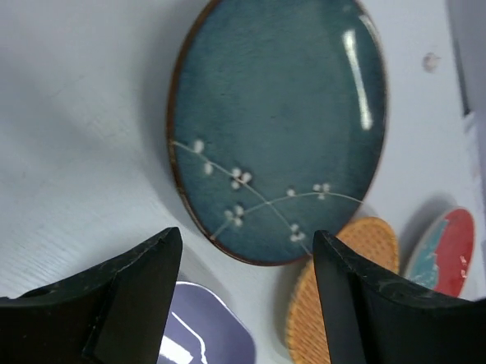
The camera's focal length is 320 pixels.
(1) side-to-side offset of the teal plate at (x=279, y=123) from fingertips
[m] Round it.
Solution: Right: 0.02 meters.
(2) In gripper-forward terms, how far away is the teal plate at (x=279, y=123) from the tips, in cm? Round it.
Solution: 12 centimeters.
